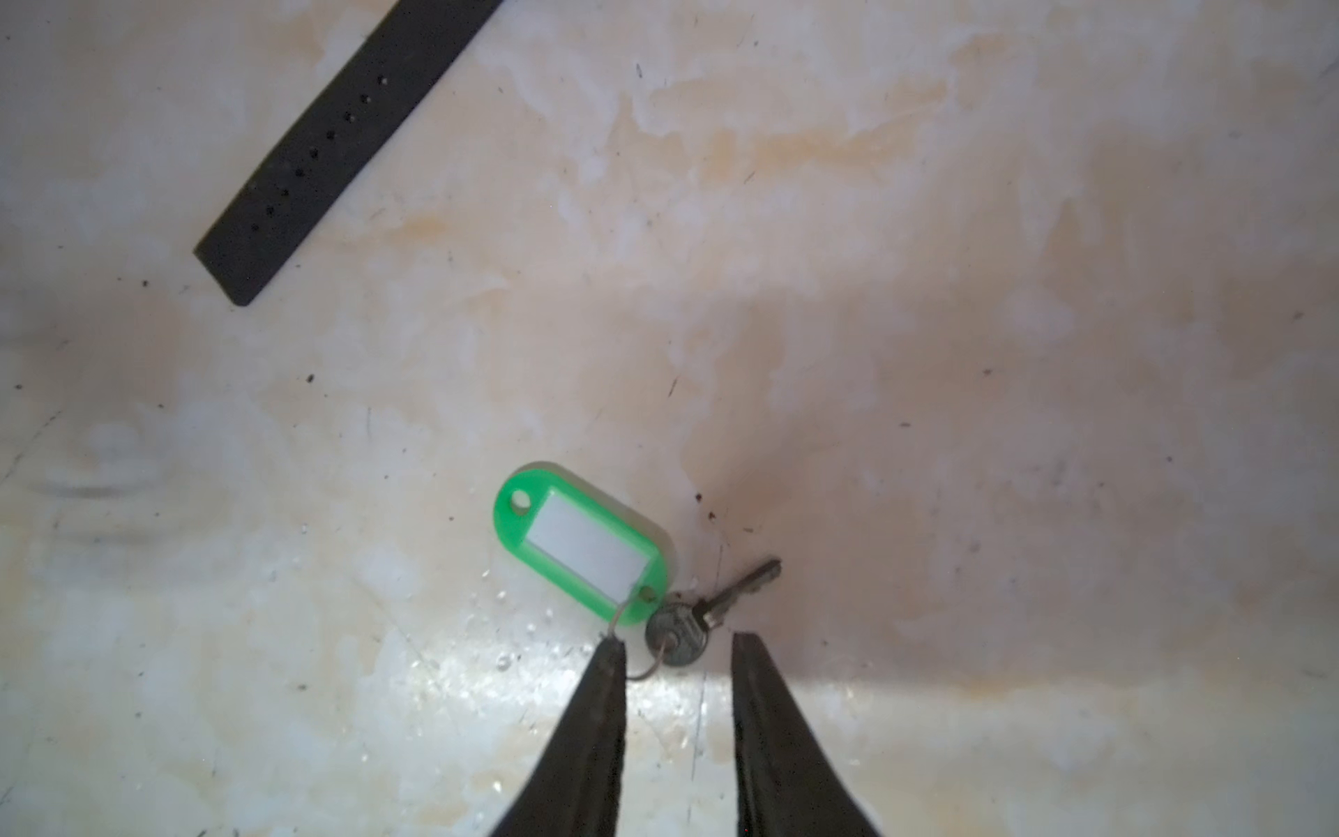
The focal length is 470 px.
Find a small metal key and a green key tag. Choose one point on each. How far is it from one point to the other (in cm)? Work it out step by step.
Small metal key: at (681, 623), depth ~ 11.8 cm
Green key tag: at (602, 562), depth ~ 12.1 cm
Difference across the image ~ 2.4 cm
Depth difference = 12.1 - 11.8 = 0.3 cm
Distance = sqrt(difference across the image**2 + depth difference**2) = sqrt(2.4**2 + 0.3**2) = 2.4 cm
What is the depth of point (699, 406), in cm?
11.9
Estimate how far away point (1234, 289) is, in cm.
11.0
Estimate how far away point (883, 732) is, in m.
0.117
